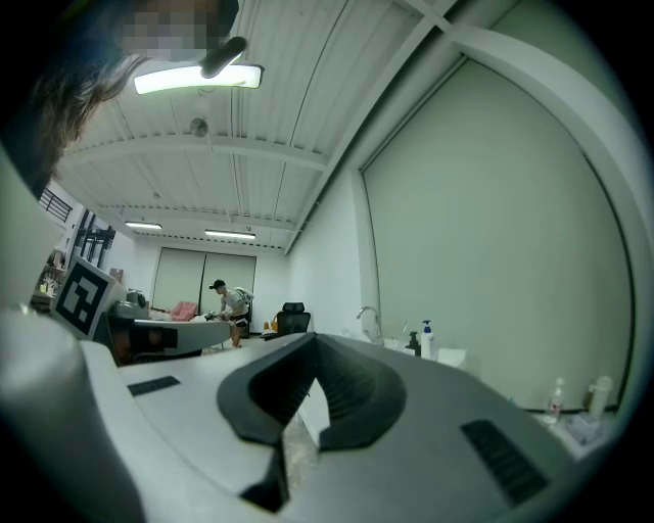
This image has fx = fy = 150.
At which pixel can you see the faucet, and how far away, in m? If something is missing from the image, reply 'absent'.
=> (364, 308), 0.91 metres
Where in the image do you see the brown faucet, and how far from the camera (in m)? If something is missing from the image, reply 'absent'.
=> absent
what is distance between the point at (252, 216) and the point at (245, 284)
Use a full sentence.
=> The real-world distance between the point at (252, 216) and the point at (245, 284) is approximately 2.41 metres.
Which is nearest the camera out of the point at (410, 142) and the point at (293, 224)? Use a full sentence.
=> The point at (410, 142) and the point at (293, 224) differ in depth, and the closer of them is the point at (410, 142).
